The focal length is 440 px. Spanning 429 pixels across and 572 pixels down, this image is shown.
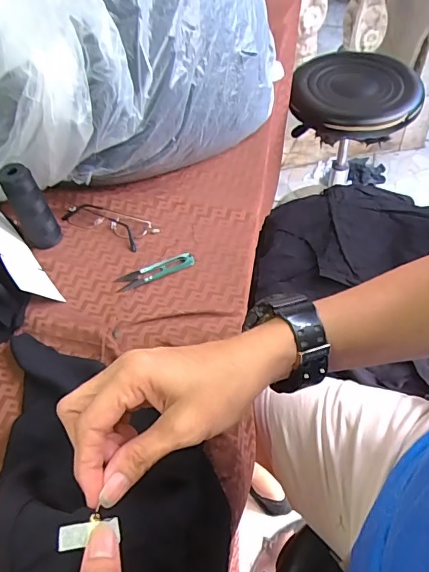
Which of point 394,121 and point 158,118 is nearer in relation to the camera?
point 158,118

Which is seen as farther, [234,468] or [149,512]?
[234,468]

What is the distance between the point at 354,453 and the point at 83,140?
1.521ft

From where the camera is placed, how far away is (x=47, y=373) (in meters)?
0.45

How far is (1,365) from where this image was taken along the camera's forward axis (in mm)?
488

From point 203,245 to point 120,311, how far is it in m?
0.14

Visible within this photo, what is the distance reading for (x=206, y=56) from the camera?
548 millimetres

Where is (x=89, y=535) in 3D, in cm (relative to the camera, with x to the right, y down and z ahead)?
(-6.8, 13.5, 23.7)

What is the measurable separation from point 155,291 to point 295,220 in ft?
1.14

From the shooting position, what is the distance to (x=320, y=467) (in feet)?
1.62

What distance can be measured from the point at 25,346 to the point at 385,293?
37.8 cm

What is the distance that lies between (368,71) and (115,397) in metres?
1.09

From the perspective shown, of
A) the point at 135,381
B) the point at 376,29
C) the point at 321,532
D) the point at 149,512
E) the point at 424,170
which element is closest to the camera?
the point at 135,381

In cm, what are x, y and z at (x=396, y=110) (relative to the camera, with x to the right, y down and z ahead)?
(40.3, -38.9, 96.2)

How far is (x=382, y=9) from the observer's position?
134.6 centimetres

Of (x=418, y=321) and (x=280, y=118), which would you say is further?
(x=280, y=118)

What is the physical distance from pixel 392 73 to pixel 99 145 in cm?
82.5

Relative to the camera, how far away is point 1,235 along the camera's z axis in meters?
0.54

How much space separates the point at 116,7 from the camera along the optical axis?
1.527 ft

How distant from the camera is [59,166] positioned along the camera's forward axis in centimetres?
53.3

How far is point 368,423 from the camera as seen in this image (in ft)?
1.64

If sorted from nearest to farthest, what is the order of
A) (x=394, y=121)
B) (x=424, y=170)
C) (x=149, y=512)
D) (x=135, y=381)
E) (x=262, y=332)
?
(x=135, y=381), (x=262, y=332), (x=149, y=512), (x=394, y=121), (x=424, y=170)

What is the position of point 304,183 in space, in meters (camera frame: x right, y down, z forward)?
(0.317, -0.361, 1.537)
